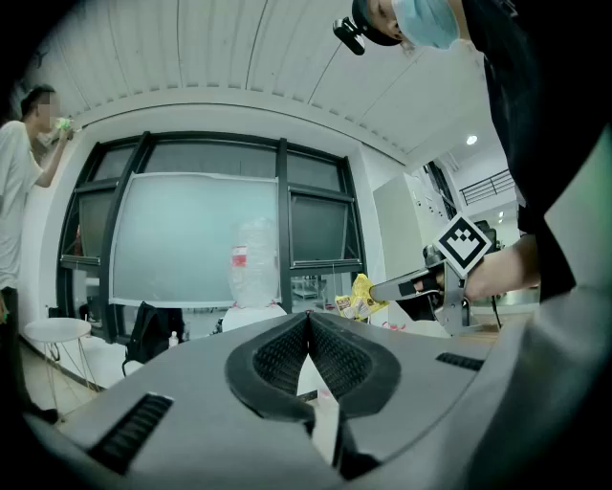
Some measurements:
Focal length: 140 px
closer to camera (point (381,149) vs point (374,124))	point (374,124)
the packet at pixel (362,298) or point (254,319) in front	the packet at pixel (362,298)
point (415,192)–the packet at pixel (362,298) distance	1.66 meters
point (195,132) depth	1.28 meters
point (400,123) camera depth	1.79 meters
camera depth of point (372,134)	2.05 meters
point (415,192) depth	1.32 meters
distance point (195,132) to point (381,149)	2.88 meters
